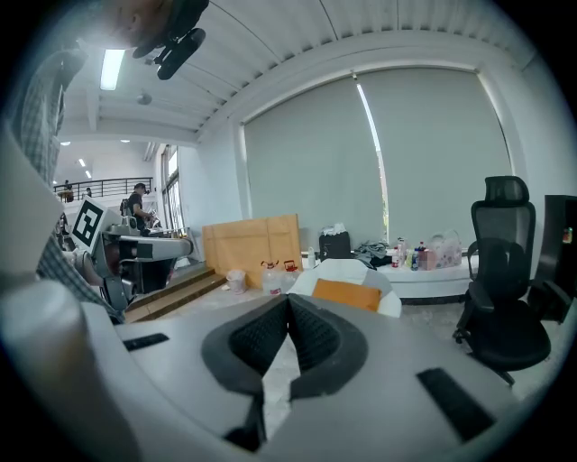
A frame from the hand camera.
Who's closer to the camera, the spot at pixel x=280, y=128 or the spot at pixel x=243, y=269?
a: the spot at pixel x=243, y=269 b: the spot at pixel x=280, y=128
b
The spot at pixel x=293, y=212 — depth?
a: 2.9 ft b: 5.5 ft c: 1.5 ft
b
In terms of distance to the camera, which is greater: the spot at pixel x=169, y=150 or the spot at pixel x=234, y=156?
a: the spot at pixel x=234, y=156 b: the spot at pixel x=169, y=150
b
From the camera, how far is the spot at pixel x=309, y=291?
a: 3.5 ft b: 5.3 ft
a
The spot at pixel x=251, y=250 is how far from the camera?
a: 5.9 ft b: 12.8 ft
a
